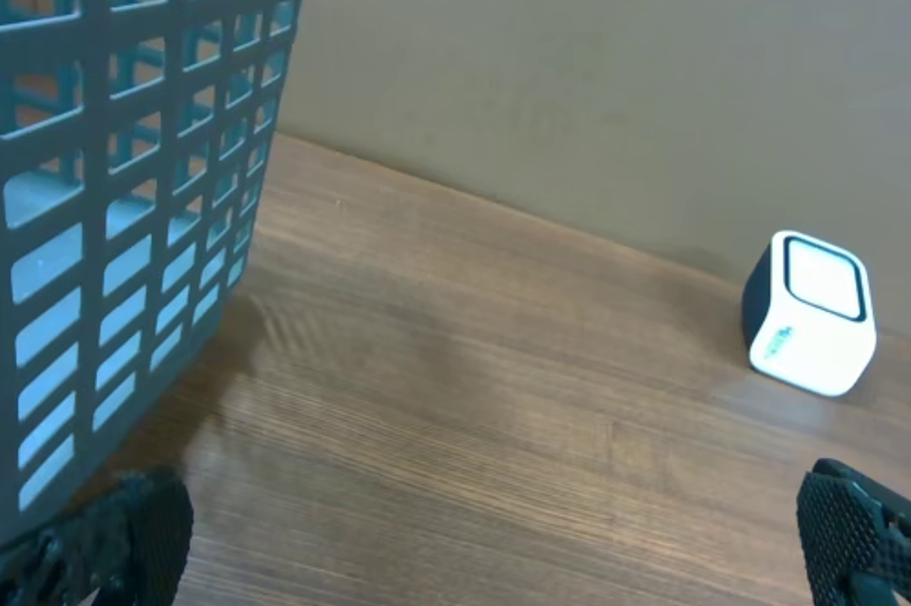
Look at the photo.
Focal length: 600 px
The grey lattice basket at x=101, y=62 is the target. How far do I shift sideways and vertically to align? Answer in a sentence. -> Before approaching the grey lattice basket, the arm must first move 9.9 cm left and 5.8 cm up.
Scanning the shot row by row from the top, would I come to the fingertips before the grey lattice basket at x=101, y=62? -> No.
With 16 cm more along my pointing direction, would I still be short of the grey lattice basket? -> No.
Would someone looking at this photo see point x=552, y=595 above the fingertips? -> No.
